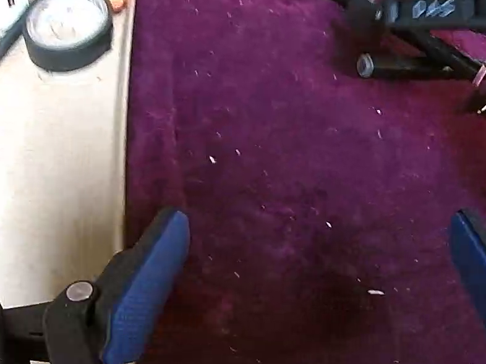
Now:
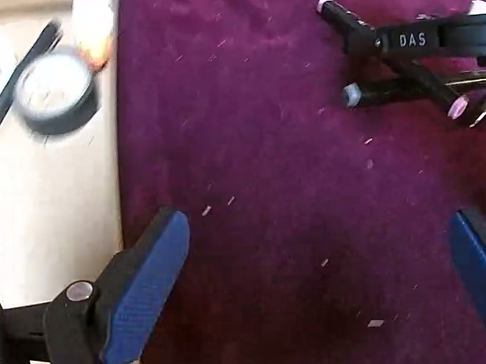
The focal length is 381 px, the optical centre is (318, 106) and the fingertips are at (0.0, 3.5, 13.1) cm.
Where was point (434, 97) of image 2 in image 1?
[447, 75]
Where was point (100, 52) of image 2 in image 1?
out of view
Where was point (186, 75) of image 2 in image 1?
[202, 29]
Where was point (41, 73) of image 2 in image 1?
[56, 9]
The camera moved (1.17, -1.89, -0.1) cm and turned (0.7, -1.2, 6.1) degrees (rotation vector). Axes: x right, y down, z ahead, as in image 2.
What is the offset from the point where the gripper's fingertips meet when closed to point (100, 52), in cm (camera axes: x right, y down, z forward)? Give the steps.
In image 1: out of view, so can't triangulate
Depth by eye ≈ 21.3 cm
Right of the camera ≈ -13.9 cm
Down from the camera ≈ -3.4 cm
From the fingertips = (right, down, depth) − fingertips = (-13.9, -3.4, 21.3) − (0.0, 3.5, 13.1) = (-13.9, -6.9, 8.2) cm
Would the fingertips close on that exact spot? no
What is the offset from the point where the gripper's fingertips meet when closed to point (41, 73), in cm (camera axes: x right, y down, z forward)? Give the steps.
In image 1: (56, 9)
Lens distortion: too large to triangulate
Depth by eye ≈ 19.6 cm
Right of the camera ≈ -17.7 cm
Down from the camera ≈ -2.1 cm
From the fingertips = (right, down, depth) − fingertips = (-17.7, -2.1, 19.6) − (0.0, 3.5, 13.1) = (-17.7, -5.6, 6.5) cm
Would the fingertips close on that exact spot? no
